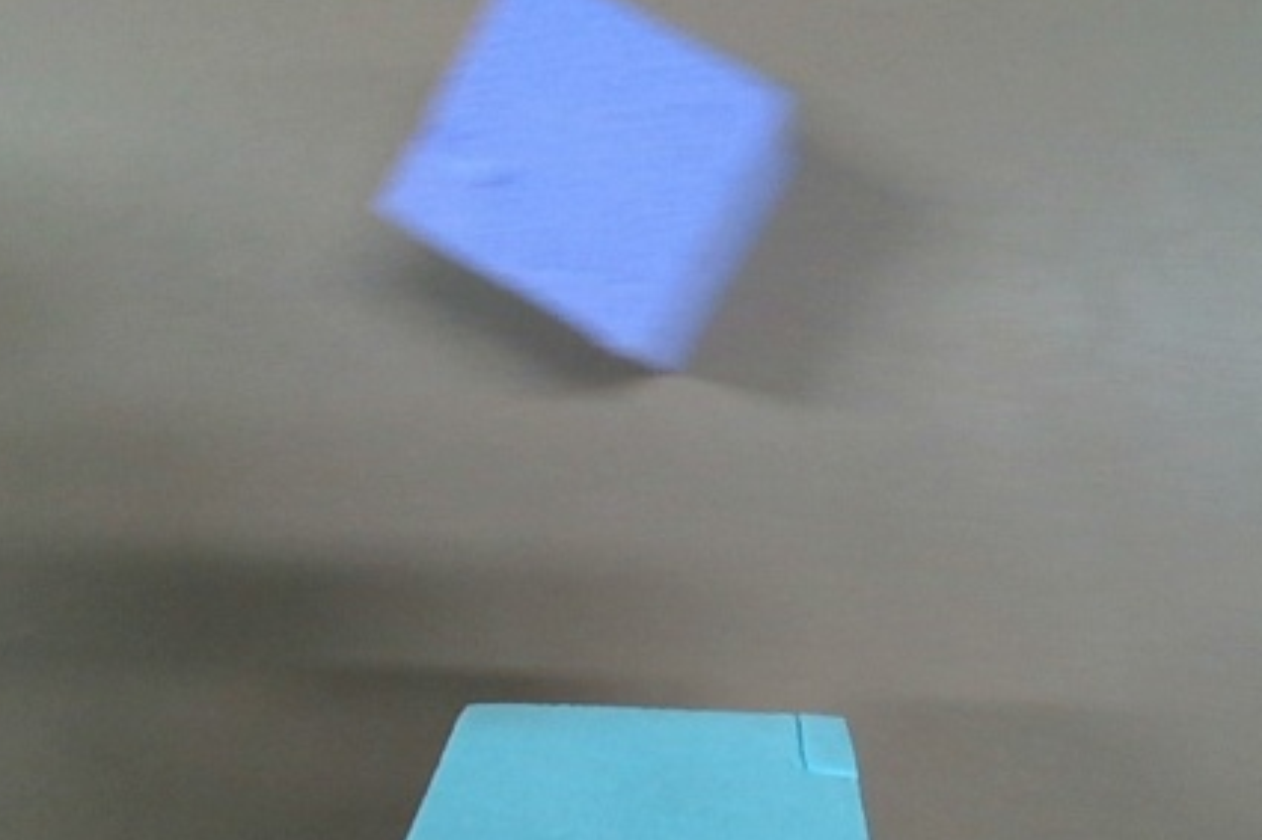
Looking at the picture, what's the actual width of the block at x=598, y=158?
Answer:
0.058 meters
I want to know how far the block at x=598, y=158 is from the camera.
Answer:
0.218 meters
